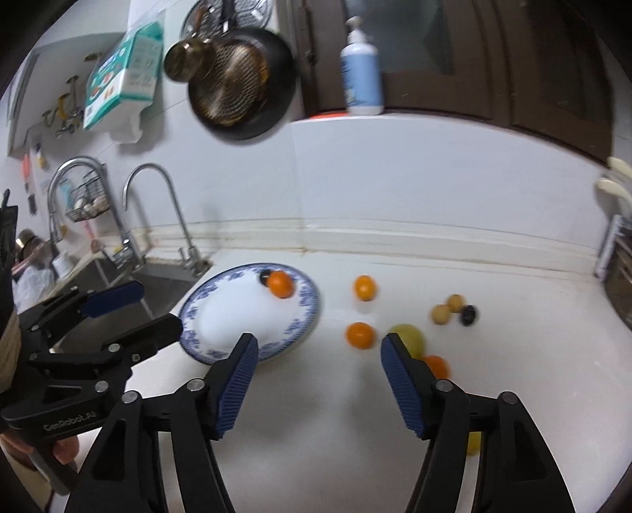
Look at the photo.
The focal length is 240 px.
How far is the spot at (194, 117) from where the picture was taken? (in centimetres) 37.3 cm.
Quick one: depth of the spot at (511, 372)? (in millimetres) 205 mm.
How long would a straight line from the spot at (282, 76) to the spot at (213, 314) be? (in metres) 0.383 m.
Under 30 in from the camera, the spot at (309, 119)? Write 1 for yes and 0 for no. 1
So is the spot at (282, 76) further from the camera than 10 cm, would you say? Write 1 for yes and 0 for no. 1
